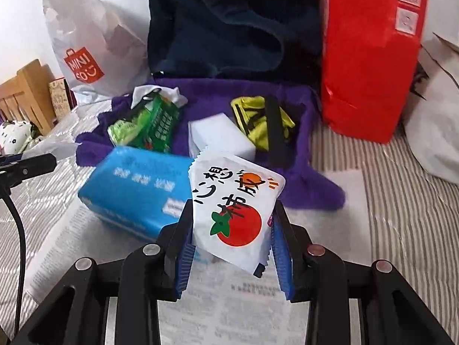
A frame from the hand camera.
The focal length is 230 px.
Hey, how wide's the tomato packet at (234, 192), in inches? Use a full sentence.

Edge to edge, the tomato packet at (234, 192) spans 1.5 in.

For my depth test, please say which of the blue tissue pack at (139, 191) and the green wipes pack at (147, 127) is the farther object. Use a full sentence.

In terms of distance to the camera, between the blue tissue pack at (139, 191) and the green wipes pack at (147, 127) the larger belongs to the green wipes pack.

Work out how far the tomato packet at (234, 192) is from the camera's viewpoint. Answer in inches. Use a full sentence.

From the lens, the tomato packet at (234, 192) is about 4.6 in away.

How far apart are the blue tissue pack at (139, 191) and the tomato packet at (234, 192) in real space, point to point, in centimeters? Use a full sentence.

The real-world distance between the blue tissue pack at (139, 191) and the tomato packet at (234, 192) is approximately 12.4 cm.

